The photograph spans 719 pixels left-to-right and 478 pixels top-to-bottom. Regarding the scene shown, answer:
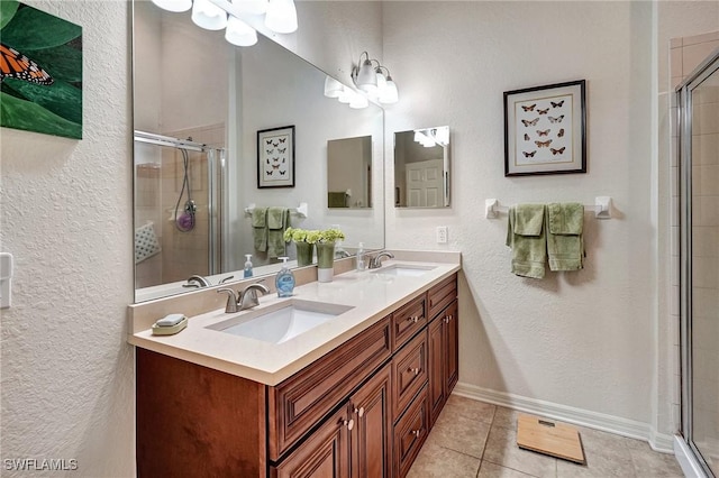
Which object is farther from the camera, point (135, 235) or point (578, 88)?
point (578, 88)

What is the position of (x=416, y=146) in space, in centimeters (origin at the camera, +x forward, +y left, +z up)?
(238, -39, 63)

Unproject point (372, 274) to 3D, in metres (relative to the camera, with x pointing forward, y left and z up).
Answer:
(2.06, -0.08, -0.21)

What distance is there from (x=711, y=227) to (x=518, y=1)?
5.24 ft

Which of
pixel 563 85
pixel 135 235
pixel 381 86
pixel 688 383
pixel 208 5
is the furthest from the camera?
pixel 381 86

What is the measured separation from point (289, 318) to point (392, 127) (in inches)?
65.1

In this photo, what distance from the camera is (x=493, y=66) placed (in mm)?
2154

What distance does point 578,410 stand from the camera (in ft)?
6.58

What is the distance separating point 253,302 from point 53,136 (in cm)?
76

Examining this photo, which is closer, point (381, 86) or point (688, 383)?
point (688, 383)

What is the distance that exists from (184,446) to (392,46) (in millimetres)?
2592

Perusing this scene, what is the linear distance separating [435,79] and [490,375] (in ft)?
6.48

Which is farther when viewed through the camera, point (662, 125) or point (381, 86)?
point (381, 86)

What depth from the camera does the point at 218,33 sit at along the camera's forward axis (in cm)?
135

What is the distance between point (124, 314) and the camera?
1044 mm

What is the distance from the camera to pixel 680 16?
1663mm

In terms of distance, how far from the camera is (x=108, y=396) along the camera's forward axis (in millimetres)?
1005

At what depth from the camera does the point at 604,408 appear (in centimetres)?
195

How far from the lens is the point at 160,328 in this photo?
1016mm

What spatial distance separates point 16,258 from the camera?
0.82 metres

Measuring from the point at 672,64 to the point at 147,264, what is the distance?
7.91 feet

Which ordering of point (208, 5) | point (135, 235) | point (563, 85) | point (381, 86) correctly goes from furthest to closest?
point (381, 86)
point (563, 85)
point (208, 5)
point (135, 235)

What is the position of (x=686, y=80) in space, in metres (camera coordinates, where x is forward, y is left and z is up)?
(1.57, -1.47, 0.71)
